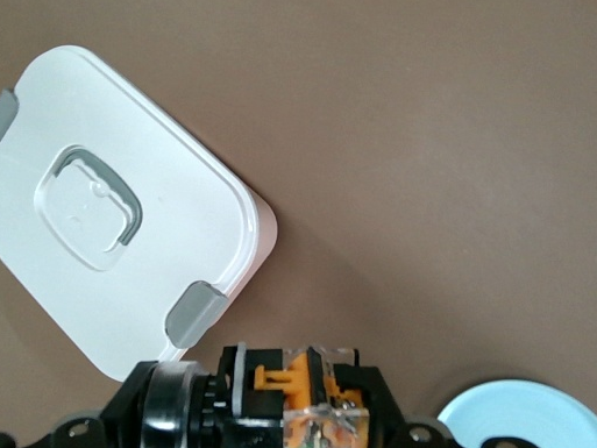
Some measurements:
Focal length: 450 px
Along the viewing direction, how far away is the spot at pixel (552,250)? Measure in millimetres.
464 millimetres, roughly.

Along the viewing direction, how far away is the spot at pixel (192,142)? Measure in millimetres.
421 millimetres, roughly.

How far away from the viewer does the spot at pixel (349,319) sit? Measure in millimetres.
527 millimetres from the camera.

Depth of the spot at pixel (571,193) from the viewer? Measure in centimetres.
It's about 45.8 centimetres away.

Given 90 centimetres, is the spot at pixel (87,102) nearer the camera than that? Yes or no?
yes

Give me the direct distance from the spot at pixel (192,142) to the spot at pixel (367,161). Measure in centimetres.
20.4 centimetres or so.

